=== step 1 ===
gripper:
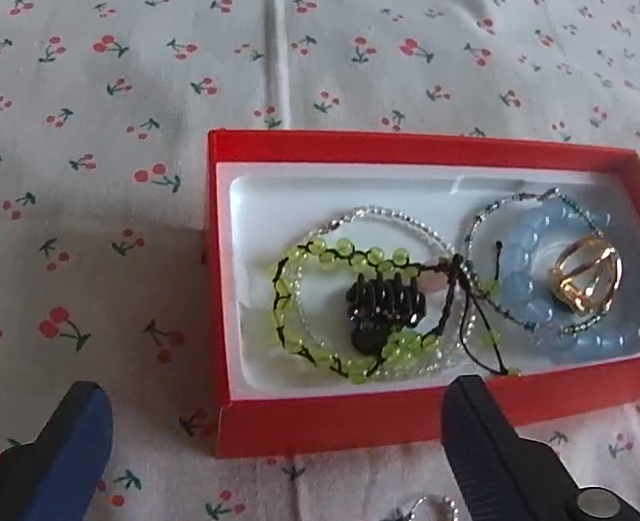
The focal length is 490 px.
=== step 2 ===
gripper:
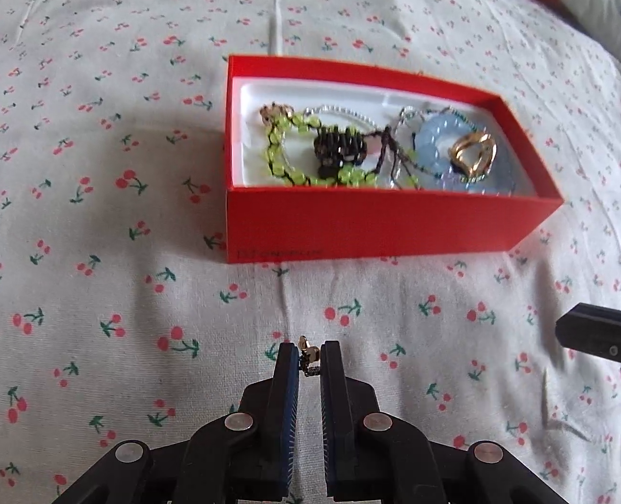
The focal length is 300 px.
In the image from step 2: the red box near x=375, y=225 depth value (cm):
15.5
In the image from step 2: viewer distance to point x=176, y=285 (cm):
15.4
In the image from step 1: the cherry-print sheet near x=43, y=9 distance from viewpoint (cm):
27.4
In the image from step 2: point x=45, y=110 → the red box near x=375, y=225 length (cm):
24.4
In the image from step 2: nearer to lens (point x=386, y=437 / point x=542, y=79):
point x=386, y=437
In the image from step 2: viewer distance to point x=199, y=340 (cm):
14.5
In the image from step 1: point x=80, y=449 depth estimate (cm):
9.4
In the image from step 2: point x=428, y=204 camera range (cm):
14.6
